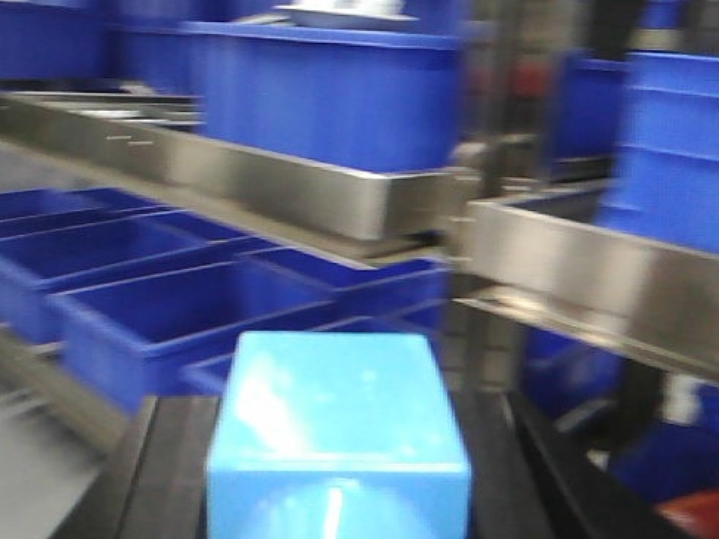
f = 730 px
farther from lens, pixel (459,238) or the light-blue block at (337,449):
Pixel (459,238)
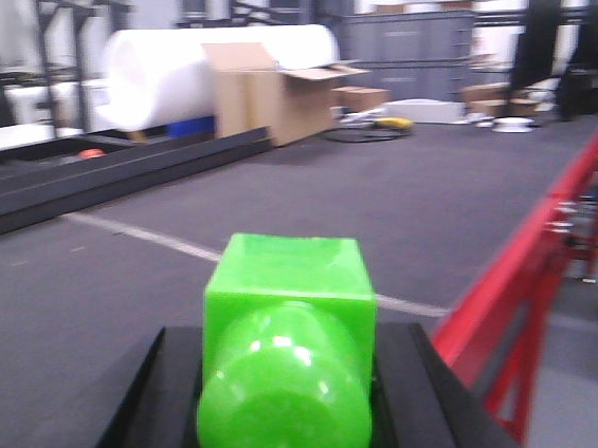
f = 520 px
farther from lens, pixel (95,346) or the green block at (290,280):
Pixel (95,346)
